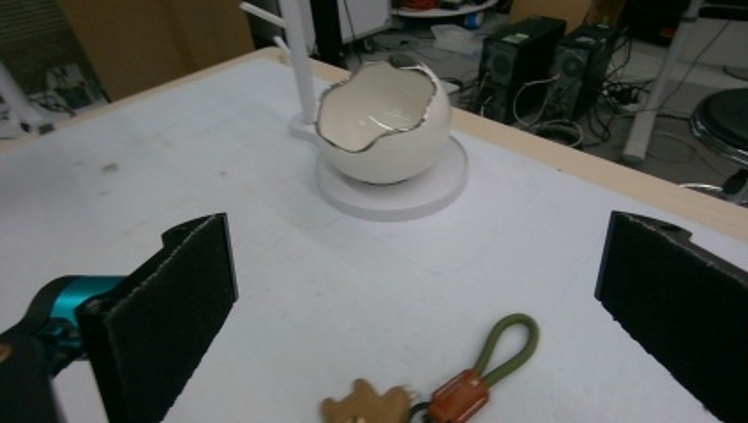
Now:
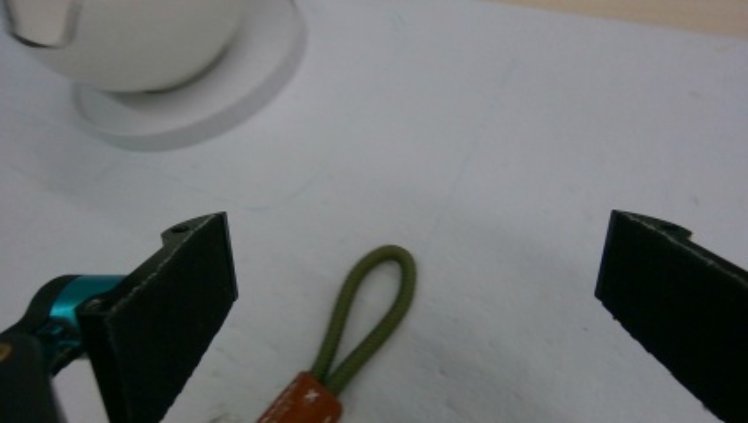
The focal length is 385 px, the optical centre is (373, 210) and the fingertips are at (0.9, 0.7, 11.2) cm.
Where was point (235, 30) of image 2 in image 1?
[429, 164]
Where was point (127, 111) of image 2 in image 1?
[350, 190]
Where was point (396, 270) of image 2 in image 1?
[525, 330]
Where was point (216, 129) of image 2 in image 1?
[405, 217]
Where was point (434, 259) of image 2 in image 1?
[551, 329]
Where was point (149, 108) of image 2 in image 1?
[364, 192]
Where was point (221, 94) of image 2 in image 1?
[413, 197]
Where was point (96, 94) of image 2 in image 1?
[330, 173]
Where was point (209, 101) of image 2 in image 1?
[405, 199]
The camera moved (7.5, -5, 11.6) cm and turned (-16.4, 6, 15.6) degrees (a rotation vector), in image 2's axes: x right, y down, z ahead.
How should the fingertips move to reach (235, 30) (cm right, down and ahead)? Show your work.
Same point in image 1: (429, 164)
Lens distortion: small
Without the rotation = (429, 164) rotated by (16.4, -6, -15.6) degrees = (360, 38)
Disparity in x = 360 - 235 = 125 px
Pixels from centre = 360 - 373 = -13 px
Depth = (focal length * move right - pixels from centre * move ahead) / disparity = (385 * 7.5 - (-13) * 11.6) / 125 = (2887.5 - (-150.8)) / 125 = 3038.3 / 125 = 24.3 cm
Right of the camera ~ -8.8 cm
Down from the camera ~ -11.5 cm
Offset = (right, down, depth) - fingertips = (-8.8, -11.5, 24.3) - (0.9, 0.7, 11.2) = (-9.7, -12.2, 13.1) cm
Would closing now pinch that exact spot? no
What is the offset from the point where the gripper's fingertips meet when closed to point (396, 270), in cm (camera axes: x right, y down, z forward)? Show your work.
Same point in image 1: (525, 330)
Lens distortion: small
Without the rotation = (525, 330) rotated by (16.4, -6, -15.6) degrees = (487, 179)
Disparity in x = 487 - 396 = 91 px
Pixels from centre = 487 - 373 = 114 px
Depth = (focal length * move right - pixels from centre * move ahead) / disparity = (385 * 7.5 - 114 * 11.6) / 91 = (2887.5 - 1322.4) / 91 = 1565.1 / 91 = 17.2 cm
Right of the camera = (x - centre x) * depth / focal length = (396 - 373) * 17.2 / 385 = 1.0 cm
Down from the camera = (y - centre y) * depth / focal length = (270 - 210) * 17.2 / 385 = 2.7 cm
Offset = (right, down, depth) - fingertips = (1.0, 2.7, 17.2) - (0.9, 0.7, 11.2) = (0.1, 2.0, 6.0) cm
Would closing now pinch that exact spot? no
